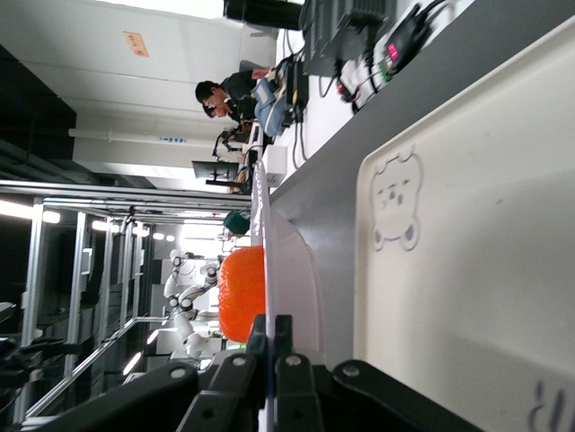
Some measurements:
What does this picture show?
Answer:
A sideways view from a gripper holding the edge of a thin, pale dish with a bright orange rounded object on it, beside a cream tray with a cartoon bear, with people, metal frames and robot arms in the background.
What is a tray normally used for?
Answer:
Holding or carrying items
how far between point (531, 211) and the tray at (477, 271)
Answer:
5.6 cm
Give the depth of the tray at (477, 271) relative to the camera.
Answer:
23.4 cm
How far away does the orange at (242, 292) sit from the point where this was shot?
Answer:
20.7 cm
If you measured from the camera, how much farther would point (267, 99) be than point (474, 260)?
Answer:
89.1 cm
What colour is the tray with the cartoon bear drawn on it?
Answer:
The tray is a cream or off-white colour.
